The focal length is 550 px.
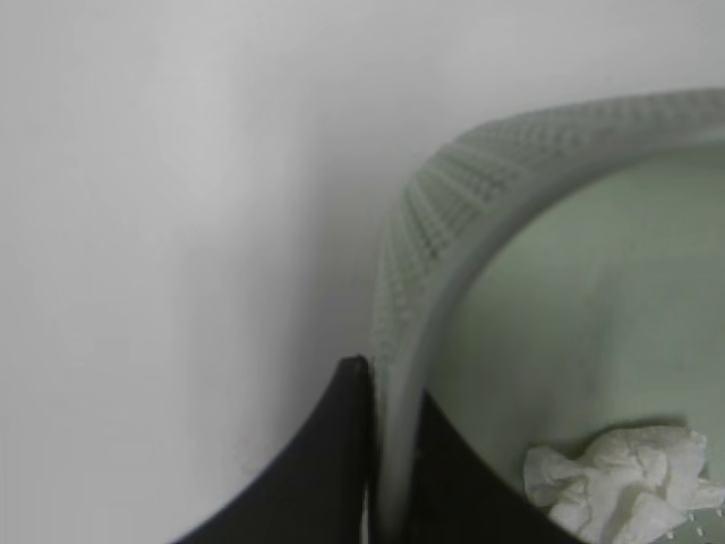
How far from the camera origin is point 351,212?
23.2 cm

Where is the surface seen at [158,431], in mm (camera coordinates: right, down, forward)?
(-93, 78, 250)

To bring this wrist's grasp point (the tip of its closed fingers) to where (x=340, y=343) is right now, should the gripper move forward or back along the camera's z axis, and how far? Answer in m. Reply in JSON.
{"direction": "forward", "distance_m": 0.125}

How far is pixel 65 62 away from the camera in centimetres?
21.3

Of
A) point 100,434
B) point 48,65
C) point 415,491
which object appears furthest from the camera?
point 100,434

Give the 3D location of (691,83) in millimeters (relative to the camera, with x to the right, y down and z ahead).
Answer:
(132, -70, 228)

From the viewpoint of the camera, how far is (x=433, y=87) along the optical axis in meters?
0.223

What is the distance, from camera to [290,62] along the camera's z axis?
0.218 m

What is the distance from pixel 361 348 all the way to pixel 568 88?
0.453 feet

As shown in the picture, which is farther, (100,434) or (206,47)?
(100,434)

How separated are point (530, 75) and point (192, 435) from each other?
212 mm

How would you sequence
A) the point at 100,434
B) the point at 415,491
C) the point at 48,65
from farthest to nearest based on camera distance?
1. the point at 100,434
2. the point at 48,65
3. the point at 415,491

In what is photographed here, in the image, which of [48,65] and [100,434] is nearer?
[48,65]

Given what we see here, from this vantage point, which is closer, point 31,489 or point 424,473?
point 424,473

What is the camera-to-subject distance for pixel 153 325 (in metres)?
0.239

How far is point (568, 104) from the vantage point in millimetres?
225

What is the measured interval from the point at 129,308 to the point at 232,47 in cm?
11.6

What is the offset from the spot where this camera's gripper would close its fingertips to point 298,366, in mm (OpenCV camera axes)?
(-32, 16, 127)

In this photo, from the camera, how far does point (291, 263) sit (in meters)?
0.236

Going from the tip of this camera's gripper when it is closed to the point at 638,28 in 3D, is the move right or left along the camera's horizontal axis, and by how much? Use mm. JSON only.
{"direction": "right", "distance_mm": 106}

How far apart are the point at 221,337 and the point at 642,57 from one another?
0.209m

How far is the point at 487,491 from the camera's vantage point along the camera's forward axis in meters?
0.072

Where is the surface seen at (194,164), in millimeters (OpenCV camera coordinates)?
(-69, -37, 225)

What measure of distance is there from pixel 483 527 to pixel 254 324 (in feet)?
0.617

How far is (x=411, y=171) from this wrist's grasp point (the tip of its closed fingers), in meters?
0.129

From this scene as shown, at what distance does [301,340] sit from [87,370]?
92mm

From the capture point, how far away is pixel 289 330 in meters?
0.243
